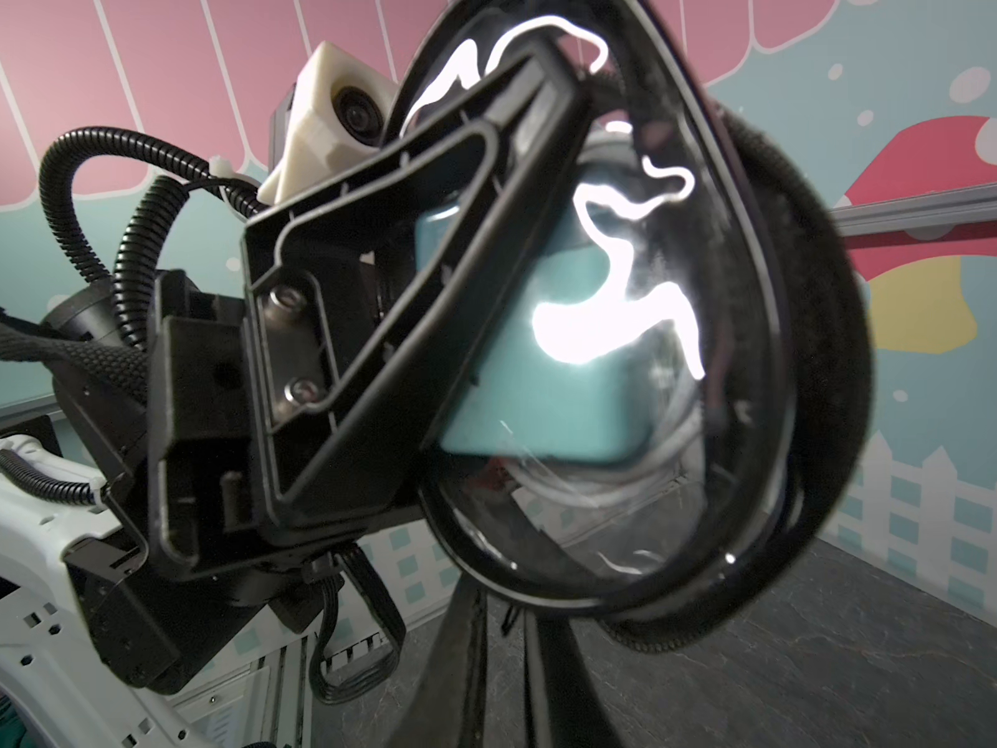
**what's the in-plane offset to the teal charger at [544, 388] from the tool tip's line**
right by 0.7 centimeters, up by 5.3 centimeters

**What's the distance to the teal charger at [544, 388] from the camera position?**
approx. 6.9 centimeters

